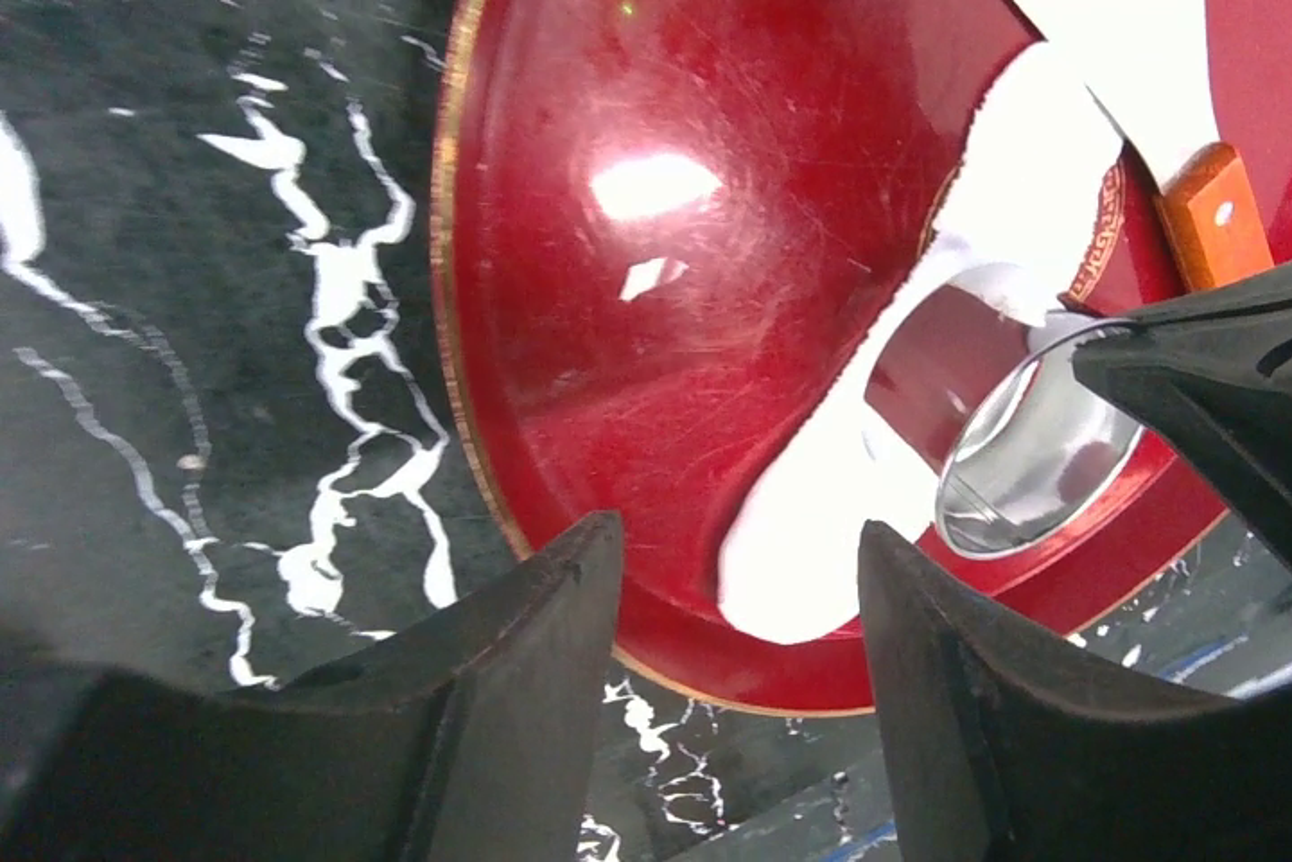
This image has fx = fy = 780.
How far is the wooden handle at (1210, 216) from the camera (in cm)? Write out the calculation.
Actual size ~ 2.6 cm
Opposite edges: (1166, 232), (1254, 201)
Apparent size = sqrt((1254 - 1166)**2 + (232 - 201)**2) = 93 px
Depth = focal length * actual size / apparent size = 780 * 2.6 / 93 = 21.8 cm
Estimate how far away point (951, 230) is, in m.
0.196
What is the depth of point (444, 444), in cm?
17.3
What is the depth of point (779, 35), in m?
0.155
